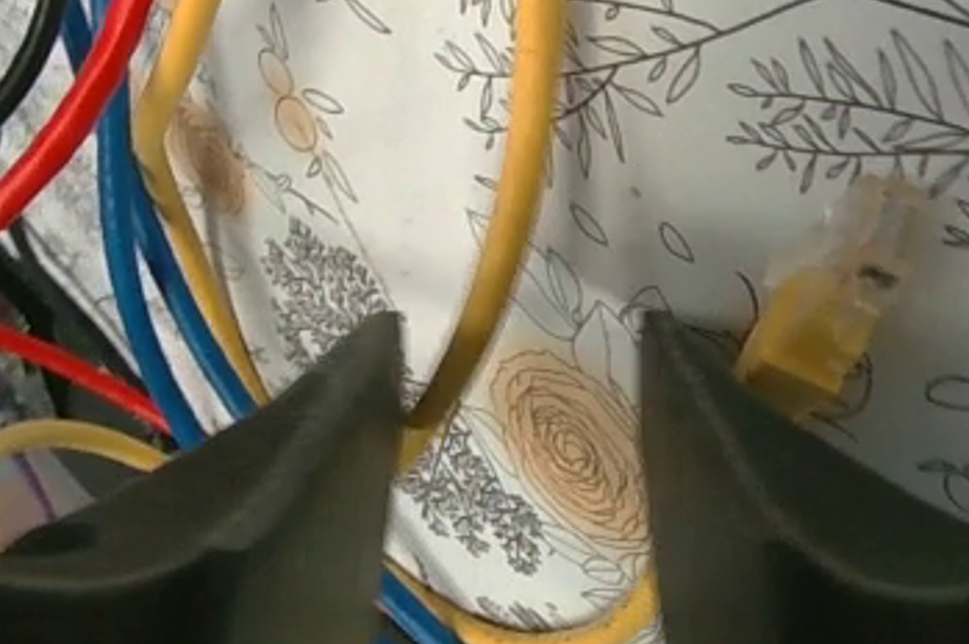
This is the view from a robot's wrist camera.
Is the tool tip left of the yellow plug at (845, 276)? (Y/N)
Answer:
Y
